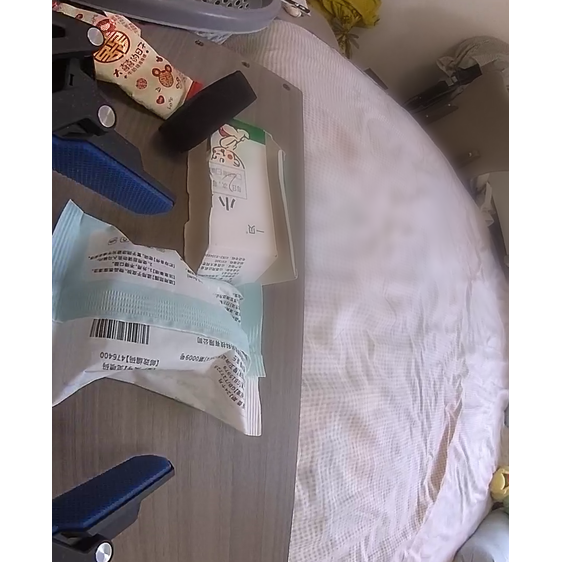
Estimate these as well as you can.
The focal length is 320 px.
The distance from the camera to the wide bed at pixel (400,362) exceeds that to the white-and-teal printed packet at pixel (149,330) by 35 cm.
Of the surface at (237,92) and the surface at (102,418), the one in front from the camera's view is the surface at (102,418).
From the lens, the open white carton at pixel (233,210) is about 14 cm away.
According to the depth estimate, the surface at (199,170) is 15 cm from the camera.
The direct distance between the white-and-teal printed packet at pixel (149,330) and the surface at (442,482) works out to 68 cm.
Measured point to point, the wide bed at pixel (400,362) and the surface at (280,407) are 33 cm apart.
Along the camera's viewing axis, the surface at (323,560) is 28 cm out.
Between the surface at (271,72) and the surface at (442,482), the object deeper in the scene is the surface at (442,482).
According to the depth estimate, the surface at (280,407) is 17 cm from the camera.
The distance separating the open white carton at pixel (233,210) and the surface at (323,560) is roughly 40 cm.
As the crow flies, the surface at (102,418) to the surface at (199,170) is 12 cm.
